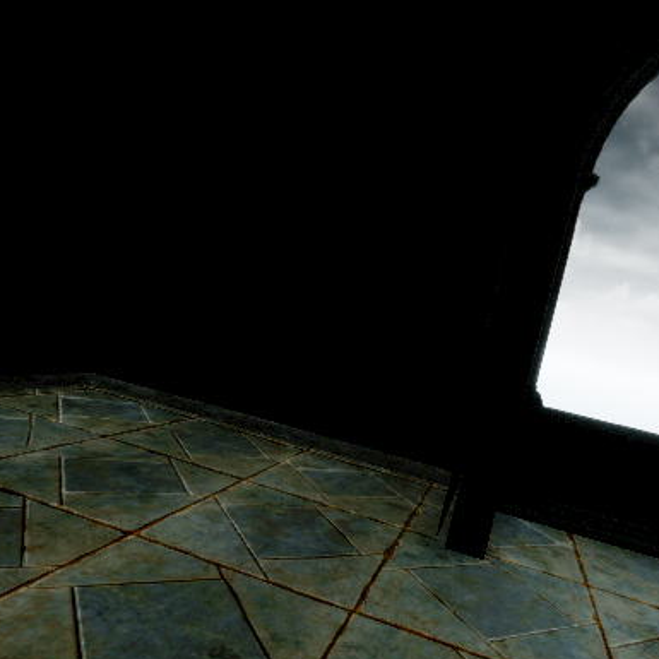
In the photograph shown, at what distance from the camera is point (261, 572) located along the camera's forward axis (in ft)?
8.73

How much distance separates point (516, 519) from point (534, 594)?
4.44 feet

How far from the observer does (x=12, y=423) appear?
4272 millimetres

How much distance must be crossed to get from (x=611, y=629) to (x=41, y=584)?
9.03 feet

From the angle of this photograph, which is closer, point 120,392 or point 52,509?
point 52,509

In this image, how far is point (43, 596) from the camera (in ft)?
7.19

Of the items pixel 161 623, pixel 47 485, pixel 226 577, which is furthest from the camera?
pixel 47 485

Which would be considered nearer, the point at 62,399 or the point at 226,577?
the point at 226,577

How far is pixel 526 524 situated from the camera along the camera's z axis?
4156 mm

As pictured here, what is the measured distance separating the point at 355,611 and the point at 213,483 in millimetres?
1638

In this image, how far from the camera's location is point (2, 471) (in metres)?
3.35

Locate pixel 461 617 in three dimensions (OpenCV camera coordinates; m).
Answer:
(0.65, 1.43, 2.55)

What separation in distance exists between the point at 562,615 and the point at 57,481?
2972 millimetres

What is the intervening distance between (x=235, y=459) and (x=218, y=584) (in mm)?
1952

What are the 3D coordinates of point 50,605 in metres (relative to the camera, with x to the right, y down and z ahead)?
(-1.06, 1.07, 2.14)

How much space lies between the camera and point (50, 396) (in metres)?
5.28

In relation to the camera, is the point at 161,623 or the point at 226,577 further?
the point at 226,577

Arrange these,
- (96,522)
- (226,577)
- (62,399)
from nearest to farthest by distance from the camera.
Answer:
1. (226,577)
2. (96,522)
3. (62,399)

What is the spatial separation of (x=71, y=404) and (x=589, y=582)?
4470 millimetres

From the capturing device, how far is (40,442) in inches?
156

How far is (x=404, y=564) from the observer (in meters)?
3.04

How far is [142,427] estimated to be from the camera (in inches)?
191

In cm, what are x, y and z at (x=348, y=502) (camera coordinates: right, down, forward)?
(15, 127, 391)
